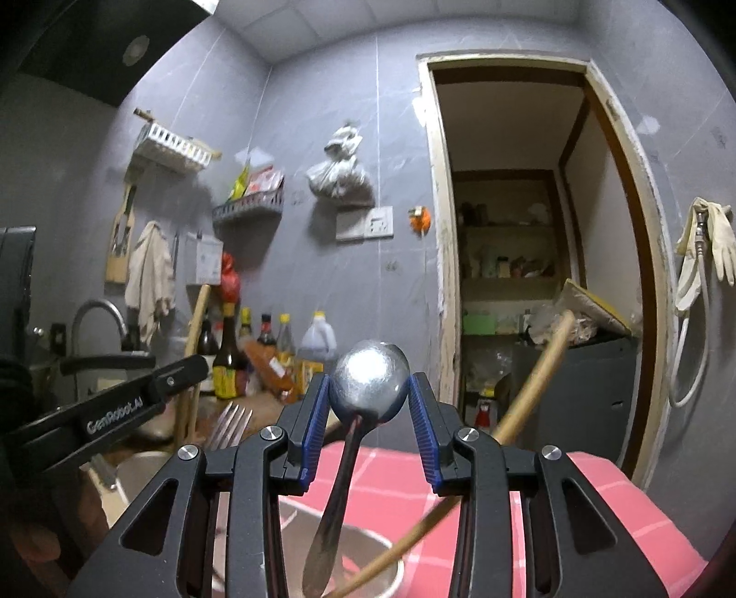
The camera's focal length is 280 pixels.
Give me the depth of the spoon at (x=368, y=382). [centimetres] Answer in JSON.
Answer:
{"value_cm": 11.5}
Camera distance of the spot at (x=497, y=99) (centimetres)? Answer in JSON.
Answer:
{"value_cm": 113.6}
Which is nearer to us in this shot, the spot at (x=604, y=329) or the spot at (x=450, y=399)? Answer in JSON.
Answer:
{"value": "spot at (x=450, y=399)"}
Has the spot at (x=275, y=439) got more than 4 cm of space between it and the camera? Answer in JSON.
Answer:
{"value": true}
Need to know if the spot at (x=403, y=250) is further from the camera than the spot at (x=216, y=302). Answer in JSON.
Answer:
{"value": false}
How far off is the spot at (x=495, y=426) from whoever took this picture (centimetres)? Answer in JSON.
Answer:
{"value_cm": 149.3}
